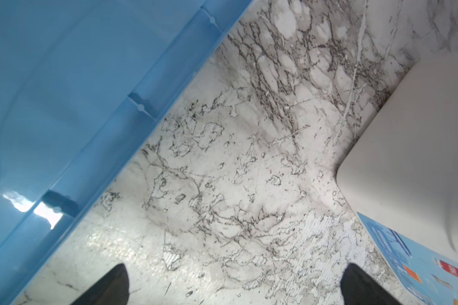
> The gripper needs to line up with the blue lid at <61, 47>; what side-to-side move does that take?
About 95 millimeters left.
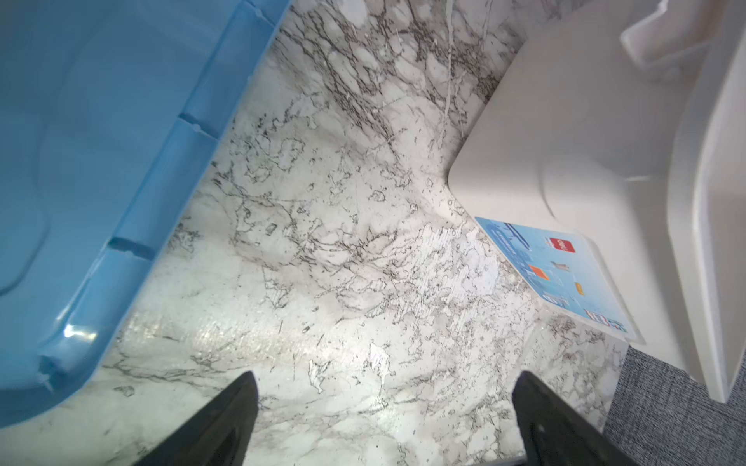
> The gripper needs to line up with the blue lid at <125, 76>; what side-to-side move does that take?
About 132 millimeters left.
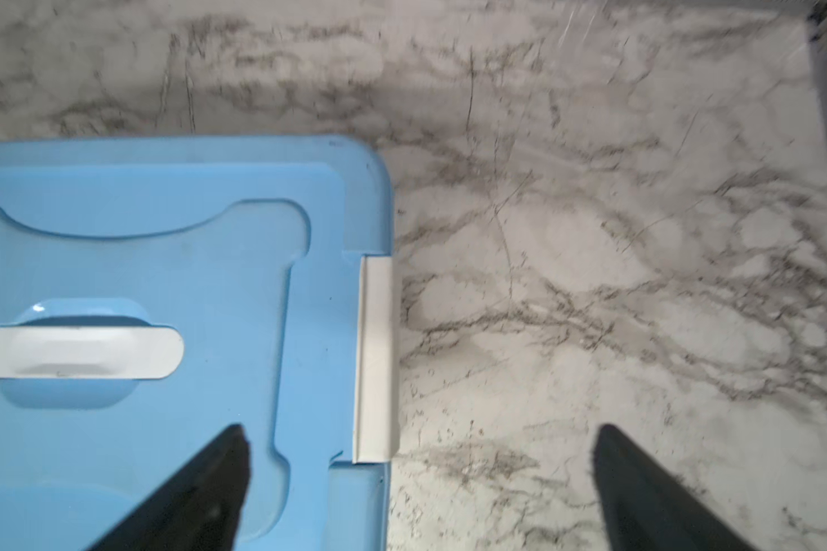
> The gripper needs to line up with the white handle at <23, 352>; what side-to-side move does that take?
About 208 millimeters left.
